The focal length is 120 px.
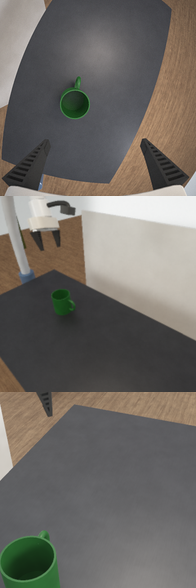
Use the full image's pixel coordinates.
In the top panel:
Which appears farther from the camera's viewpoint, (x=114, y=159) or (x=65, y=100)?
(x=114, y=159)

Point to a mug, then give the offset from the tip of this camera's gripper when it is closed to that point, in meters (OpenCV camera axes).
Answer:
[75,101], offset (-0.075, -0.035, 0.284)

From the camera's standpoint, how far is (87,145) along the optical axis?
17.55 inches

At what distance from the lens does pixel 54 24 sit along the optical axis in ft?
1.139

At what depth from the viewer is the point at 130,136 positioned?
49.4cm

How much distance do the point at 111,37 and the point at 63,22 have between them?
178mm

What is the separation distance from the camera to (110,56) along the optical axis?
41.8 centimetres

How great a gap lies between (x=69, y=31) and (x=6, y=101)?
37.85 inches

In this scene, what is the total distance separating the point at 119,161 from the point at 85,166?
0.154m

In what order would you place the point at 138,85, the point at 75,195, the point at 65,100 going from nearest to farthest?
the point at 65,100 < the point at 138,85 < the point at 75,195

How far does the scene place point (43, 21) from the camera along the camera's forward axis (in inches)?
13.17

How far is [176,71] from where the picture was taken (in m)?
1.626

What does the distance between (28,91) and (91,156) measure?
1.131 feet

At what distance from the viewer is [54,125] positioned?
0.401 metres

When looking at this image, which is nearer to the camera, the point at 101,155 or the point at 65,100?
the point at 65,100

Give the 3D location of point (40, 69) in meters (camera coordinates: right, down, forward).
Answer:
(-0.186, -0.094, 0.361)

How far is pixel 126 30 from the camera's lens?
0.419 meters

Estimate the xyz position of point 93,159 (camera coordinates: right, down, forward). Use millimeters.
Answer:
(-19, 251, 462)
